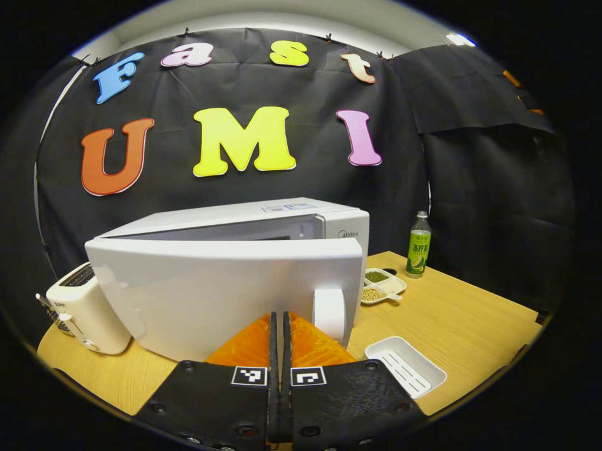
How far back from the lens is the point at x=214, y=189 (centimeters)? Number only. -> 56.8
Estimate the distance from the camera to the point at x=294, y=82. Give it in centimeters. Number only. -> 62.2
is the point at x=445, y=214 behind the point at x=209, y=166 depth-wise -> Yep.
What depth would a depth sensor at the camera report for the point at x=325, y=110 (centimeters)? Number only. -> 67.3
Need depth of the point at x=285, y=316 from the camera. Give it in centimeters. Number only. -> 12.9
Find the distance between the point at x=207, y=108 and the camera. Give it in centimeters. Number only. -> 51.2
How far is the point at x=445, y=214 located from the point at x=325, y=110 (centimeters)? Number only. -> 73.7
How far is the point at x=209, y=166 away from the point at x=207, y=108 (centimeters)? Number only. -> 24.7
